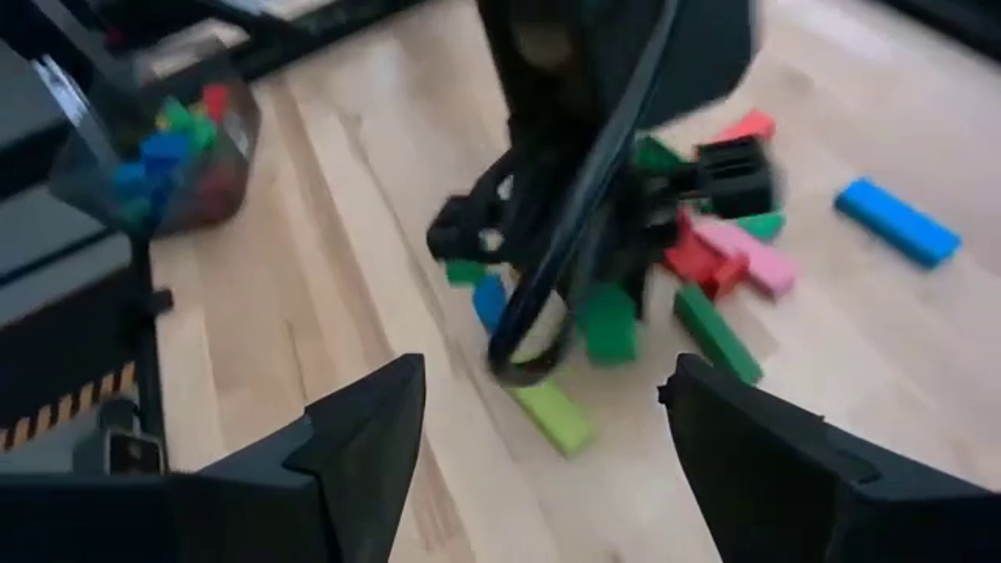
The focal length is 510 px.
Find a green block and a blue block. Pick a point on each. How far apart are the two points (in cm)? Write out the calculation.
Green block: pixel (767, 233), depth ≈ 36.1 cm
Blue block: pixel (923, 240), depth ≈ 33.2 cm
Gap in the image plane ≈ 9.0 cm
Depth gap = 36.1 − 33.2 = 2.9 cm
Distance = √(gap in the image plane² + depth gap²) = √(9.0² + 2.9²) = 9.5 cm
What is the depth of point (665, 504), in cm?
29.6
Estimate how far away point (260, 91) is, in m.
0.605
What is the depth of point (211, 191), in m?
0.484
